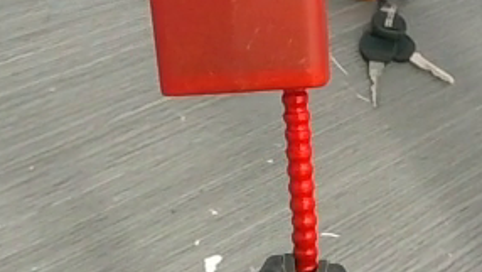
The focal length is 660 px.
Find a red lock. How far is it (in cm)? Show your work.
Position in the image: (238, 12)
Opposite edges: (153, 15), (324, 2)
Size in the image = sqrt((324 - 153)^2 + (15 - 2)^2) = 171 px
Physical size: about 3.2 cm
Depth = focal length * physical size / size in the image = 660 * 3.2 / 171 = 12.4 cm
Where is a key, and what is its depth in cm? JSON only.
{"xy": [407, 53], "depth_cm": 41.9}
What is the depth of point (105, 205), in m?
0.313
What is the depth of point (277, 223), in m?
0.339
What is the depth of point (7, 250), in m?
0.290
